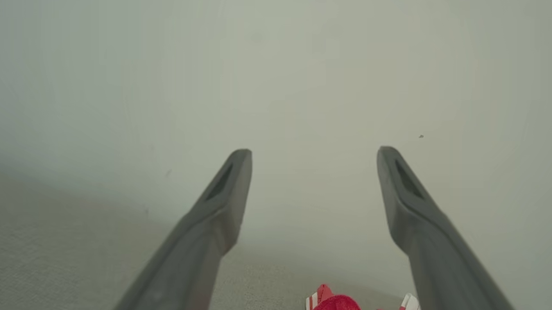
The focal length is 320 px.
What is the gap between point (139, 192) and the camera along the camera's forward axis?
2.027ft

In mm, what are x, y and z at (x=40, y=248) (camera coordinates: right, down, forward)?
(-245, 99, 369)

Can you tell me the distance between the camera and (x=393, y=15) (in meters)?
0.44

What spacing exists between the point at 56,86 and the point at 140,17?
0.651 feet

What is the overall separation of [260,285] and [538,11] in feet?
1.79

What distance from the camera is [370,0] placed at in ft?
1.46

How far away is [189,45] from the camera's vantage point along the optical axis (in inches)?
20.41

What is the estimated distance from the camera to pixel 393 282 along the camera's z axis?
570 mm

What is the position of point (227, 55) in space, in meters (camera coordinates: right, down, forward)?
(-0.073, -0.157, 0.511)

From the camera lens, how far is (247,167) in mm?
110

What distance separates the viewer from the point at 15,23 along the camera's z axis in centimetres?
56.9

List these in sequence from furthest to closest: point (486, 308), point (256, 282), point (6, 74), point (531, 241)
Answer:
point (6, 74) > point (531, 241) > point (256, 282) > point (486, 308)

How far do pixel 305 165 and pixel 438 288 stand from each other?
47.5 centimetres

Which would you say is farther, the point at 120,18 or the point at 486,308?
the point at 120,18

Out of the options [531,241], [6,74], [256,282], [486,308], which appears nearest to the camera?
[486,308]

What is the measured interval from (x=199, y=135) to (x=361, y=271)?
0.38m

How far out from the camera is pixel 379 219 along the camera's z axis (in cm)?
53.7

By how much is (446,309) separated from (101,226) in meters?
0.45

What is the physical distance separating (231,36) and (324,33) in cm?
14.4

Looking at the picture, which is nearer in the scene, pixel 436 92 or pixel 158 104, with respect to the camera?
pixel 436 92

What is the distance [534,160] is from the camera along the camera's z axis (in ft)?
1.49

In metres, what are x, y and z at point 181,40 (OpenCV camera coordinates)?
(-0.144, -0.180, 0.518)

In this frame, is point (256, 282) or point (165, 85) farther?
point (165, 85)
